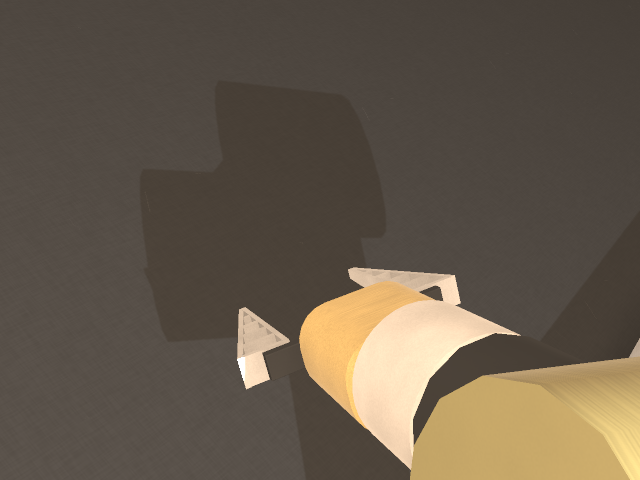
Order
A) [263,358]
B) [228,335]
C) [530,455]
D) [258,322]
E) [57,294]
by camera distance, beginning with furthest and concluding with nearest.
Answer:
[228,335] → [57,294] → [258,322] → [263,358] → [530,455]

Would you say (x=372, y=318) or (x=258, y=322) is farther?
(x=258, y=322)

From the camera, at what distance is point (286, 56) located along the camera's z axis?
91.0 cm

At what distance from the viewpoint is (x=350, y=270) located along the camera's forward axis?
0.471m

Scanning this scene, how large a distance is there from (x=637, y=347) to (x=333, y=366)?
0.551 m

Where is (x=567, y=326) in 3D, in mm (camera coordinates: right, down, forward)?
(251, 88, 766)

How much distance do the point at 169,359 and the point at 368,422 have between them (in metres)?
0.281

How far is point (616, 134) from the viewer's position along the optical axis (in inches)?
44.66

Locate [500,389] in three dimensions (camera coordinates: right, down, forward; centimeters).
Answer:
(4.5, 3.7, 18.9)

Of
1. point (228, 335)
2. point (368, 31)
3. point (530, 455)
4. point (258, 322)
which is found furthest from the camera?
point (368, 31)

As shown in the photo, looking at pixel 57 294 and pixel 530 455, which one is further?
pixel 57 294

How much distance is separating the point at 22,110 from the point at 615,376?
604 millimetres

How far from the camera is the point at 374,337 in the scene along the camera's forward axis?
11.98 inches

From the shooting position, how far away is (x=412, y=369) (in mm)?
272

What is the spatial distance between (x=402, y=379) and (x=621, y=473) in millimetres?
121

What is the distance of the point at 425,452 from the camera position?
214 millimetres

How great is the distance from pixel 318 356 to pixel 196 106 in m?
0.485

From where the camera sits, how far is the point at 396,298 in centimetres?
35.0

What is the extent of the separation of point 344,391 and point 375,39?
79.4 centimetres

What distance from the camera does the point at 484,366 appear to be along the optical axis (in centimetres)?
24.6

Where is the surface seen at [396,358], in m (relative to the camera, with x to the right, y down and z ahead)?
(0.029, 0.045, 0.284)

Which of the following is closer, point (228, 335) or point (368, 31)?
point (228, 335)

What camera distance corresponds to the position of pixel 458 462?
0.202m
